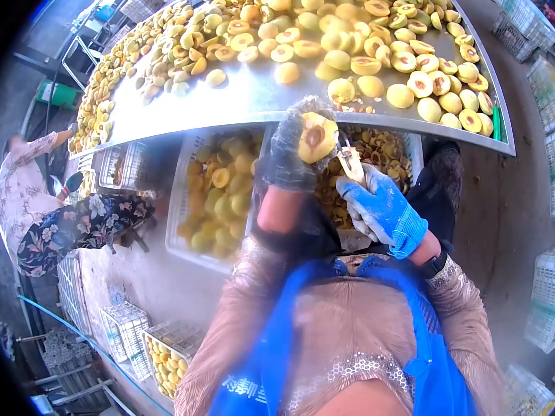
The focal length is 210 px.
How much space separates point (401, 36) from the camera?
14.82 inches

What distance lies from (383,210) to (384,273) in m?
0.150

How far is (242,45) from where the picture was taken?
50.8 centimetres

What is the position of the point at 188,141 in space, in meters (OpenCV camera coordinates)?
(-0.332, -0.243, 0.716)

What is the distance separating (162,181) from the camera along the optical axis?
1108 millimetres

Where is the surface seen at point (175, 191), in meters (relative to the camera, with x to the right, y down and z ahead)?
(-0.382, -0.062, 0.734)

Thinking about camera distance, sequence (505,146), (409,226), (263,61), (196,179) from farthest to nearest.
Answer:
(196,179), (263,61), (505,146), (409,226)

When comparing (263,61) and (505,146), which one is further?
(263,61)

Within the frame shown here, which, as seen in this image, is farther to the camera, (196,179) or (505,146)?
(196,179)

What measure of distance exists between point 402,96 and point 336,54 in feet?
0.610

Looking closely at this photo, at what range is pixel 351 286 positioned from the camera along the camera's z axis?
28.7 cm

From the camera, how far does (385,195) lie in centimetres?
22.9

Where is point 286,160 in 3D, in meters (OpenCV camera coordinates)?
(0.010, -0.057, 0.250)

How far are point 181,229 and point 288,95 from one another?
0.622 m

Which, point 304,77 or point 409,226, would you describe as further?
point 304,77

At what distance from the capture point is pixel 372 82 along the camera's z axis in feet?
1.291

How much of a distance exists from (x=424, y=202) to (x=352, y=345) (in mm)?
371

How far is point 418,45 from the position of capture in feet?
1.102

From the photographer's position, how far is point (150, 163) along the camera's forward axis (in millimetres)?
1055

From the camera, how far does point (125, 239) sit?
4.224 ft

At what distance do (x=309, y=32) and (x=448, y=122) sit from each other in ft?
1.782

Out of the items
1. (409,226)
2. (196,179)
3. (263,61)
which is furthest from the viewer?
(196,179)

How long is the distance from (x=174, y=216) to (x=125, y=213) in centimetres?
33.1
